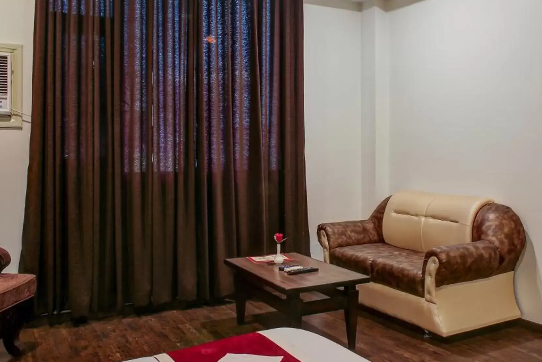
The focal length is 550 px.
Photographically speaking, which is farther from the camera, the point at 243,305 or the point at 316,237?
the point at 316,237

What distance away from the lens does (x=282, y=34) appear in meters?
4.91

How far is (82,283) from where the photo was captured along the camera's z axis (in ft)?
13.7

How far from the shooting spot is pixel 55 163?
409 cm

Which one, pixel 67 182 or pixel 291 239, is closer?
pixel 67 182

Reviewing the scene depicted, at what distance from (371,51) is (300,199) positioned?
1.59 meters

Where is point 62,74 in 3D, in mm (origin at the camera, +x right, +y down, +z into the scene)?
(-1519, -786, 4117)

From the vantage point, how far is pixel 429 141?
4.72m

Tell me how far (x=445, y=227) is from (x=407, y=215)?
44cm

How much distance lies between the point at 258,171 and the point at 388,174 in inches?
51.6

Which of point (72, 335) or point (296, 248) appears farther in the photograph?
point (296, 248)

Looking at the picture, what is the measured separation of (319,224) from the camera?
5.25 meters

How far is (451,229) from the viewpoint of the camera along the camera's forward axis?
13.4 ft

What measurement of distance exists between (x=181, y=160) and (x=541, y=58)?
2.82m

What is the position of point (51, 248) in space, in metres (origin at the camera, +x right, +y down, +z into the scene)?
(-1.56, 0.47, 4.10)

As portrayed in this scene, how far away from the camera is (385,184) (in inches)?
207

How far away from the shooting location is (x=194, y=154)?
459 centimetres

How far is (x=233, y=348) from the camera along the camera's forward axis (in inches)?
79.6

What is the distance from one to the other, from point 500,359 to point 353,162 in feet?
8.37

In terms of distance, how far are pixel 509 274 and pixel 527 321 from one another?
13.9 inches

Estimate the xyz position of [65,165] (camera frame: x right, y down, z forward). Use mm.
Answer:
(-1500, -123, 4163)
